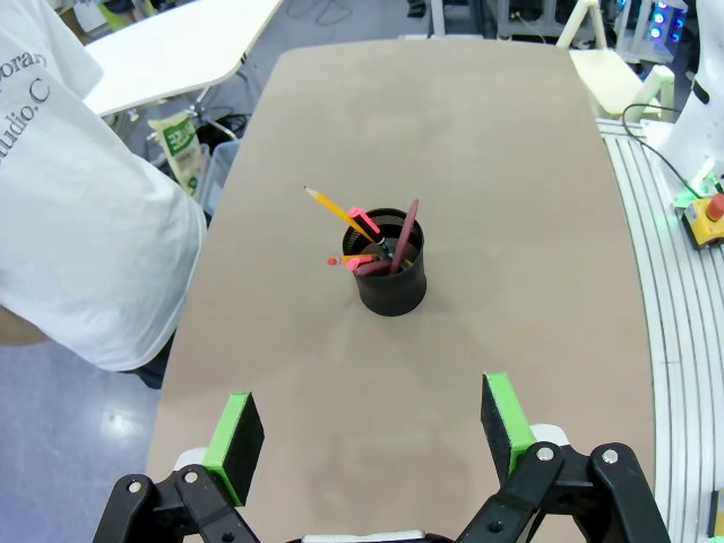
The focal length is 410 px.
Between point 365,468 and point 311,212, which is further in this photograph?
point 311,212

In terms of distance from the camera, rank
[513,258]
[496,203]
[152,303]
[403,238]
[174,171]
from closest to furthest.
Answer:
[403,238] → [513,258] → [496,203] → [152,303] → [174,171]

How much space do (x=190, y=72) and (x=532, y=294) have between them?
0.879m

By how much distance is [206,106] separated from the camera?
2.272 m

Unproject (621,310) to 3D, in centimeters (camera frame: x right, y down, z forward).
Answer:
(31.1, 3.5, 43.2)

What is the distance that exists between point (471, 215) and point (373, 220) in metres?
0.160

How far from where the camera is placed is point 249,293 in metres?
0.525

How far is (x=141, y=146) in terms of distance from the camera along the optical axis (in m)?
2.220

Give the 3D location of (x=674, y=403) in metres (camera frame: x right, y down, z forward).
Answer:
(0.470, 0.185, 0.480)

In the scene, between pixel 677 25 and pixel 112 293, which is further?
pixel 677 25

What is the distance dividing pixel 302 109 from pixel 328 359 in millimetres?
449

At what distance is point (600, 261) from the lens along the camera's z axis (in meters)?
0.465

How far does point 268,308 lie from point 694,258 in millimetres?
720

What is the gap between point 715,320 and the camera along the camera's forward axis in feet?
1.697

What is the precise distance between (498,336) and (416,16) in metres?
2.695

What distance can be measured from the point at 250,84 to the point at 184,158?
3.009ft

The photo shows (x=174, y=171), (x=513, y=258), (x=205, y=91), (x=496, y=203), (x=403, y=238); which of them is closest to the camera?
(x=403, y=238)

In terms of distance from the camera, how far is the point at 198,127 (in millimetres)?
1996

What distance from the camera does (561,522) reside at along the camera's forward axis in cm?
34.3

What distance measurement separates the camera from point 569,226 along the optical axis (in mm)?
494

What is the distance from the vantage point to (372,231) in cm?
41.6

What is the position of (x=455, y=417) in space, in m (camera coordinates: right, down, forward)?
(0.096, 0.145, 0.416)
